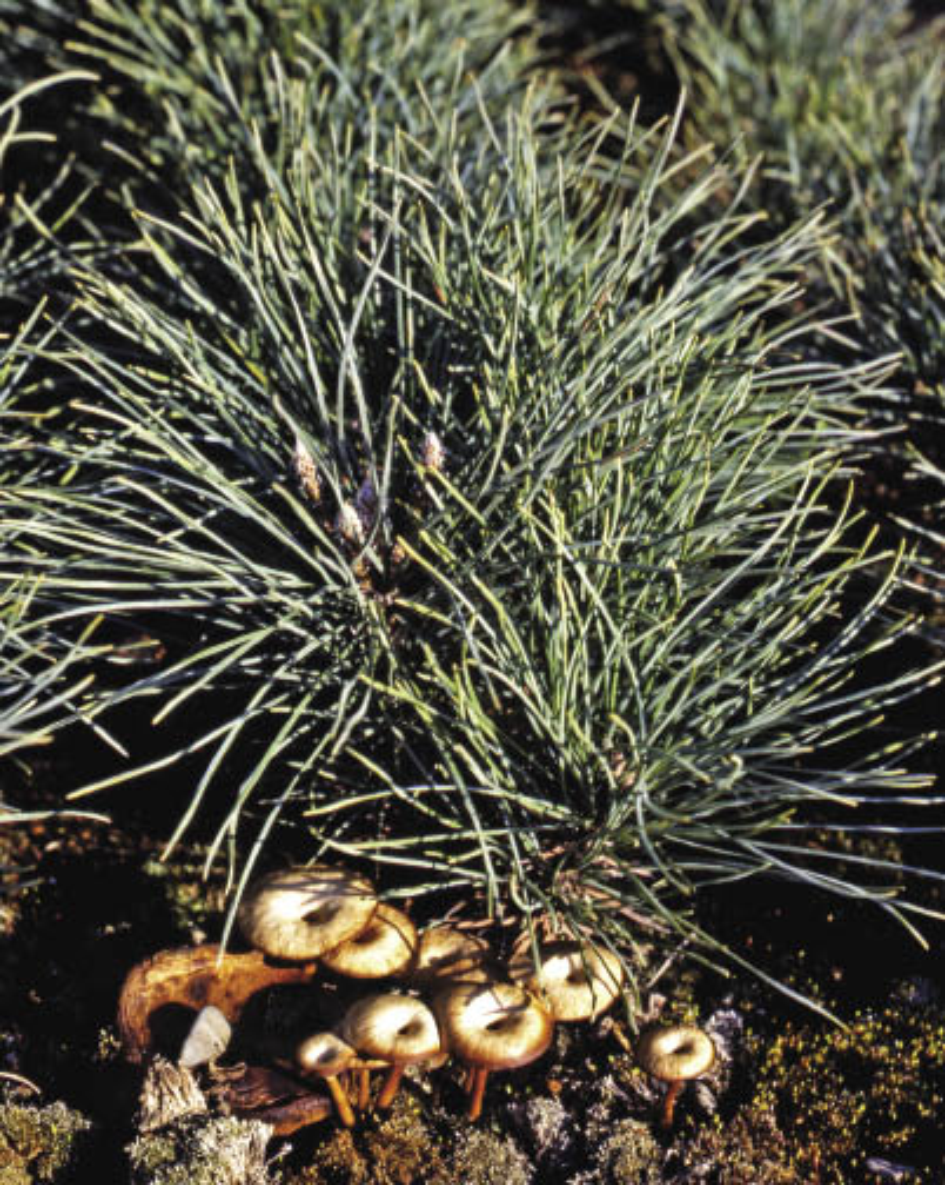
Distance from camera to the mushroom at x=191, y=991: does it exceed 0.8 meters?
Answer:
no
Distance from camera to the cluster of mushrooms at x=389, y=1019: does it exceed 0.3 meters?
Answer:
yes
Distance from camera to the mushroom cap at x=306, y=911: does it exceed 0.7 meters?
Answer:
no
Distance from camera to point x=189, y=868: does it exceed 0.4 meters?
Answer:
yes
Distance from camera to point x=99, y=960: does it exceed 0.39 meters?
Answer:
yes
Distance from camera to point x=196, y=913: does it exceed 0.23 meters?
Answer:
yes
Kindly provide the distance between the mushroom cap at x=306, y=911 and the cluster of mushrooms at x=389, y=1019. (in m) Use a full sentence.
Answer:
The segment joining the mushroom cap at x=306, y=911 and the cluster of mushrooms at x=389, y=1019 has a length of 0.038 meters.
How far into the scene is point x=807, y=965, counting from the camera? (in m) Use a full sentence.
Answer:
The range from the camera to point x=807, y=965 is 0.493 meters.
